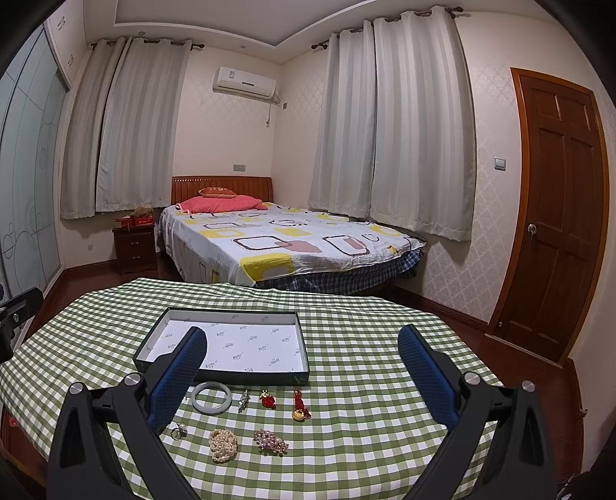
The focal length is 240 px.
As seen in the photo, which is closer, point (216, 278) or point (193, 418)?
point (193, 418)

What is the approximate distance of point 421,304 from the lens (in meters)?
1.72

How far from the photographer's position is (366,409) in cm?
32.7

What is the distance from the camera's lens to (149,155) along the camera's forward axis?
1.98 meters

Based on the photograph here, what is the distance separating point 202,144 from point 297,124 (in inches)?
47.62

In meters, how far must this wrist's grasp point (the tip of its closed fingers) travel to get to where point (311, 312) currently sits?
0.51

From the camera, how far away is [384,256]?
1.35 meters

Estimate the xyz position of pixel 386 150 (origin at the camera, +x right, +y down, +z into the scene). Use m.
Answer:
(0.709, -0.930, 1.677)

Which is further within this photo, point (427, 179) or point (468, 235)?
point (427, 179)

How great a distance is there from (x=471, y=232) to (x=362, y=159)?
1.09 meters

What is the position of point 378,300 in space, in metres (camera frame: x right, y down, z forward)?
(0.265, 0.124, 0.764)

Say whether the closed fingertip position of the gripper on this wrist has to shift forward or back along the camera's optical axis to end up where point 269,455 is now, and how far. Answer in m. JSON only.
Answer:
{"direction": "forward", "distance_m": 0.110}

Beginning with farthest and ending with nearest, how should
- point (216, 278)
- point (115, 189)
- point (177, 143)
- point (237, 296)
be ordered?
point (177, 143), point (115, 189), point (216, 278), point (237, 296)

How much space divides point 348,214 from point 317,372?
1.86 meters

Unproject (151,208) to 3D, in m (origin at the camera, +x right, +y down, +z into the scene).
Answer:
(-1.621, -0.608, 2.159)

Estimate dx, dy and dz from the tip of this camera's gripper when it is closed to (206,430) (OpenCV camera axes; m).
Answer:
(-0.139, 0.209, 0.135)

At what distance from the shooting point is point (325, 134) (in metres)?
2.14

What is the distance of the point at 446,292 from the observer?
156.7cm

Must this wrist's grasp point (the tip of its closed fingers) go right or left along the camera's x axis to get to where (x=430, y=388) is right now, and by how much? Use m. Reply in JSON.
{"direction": "right", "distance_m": 0.053}

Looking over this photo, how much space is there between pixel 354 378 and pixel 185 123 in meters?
2.99

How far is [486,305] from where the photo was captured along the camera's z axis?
1.31m

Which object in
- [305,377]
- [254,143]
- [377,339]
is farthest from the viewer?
[254,143]

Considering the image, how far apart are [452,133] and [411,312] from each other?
1405mm

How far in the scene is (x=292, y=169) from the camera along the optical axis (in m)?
2.82

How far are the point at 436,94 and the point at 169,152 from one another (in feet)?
8.58

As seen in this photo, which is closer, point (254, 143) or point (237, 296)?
point (237, 296)

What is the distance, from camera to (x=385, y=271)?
139.3 centimetres
